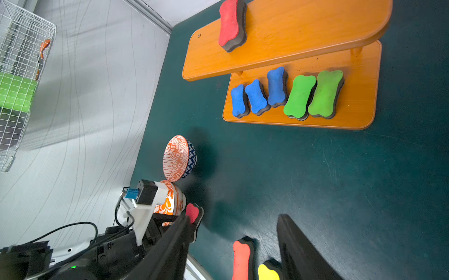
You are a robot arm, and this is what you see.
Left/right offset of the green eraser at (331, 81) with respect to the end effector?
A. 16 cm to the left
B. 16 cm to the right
B
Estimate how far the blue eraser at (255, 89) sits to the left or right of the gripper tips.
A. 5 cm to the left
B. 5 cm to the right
B
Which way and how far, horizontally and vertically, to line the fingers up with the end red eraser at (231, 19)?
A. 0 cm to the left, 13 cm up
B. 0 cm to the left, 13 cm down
A
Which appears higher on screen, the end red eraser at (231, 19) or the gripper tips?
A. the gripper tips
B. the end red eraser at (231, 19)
B
